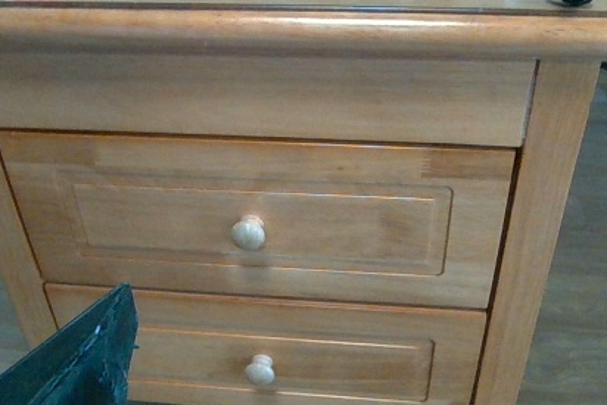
The forward offset of the top drawer at (260, 221) from the gripper's fingertips along the approach axis is 27.8 cm.
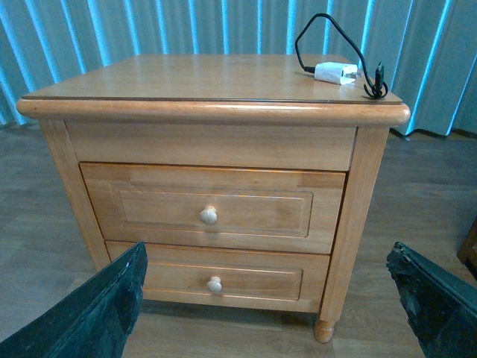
The forward offset of the drawer at (212, 209) from the gripper's fingertips along the approach axis is 27.5 cm.
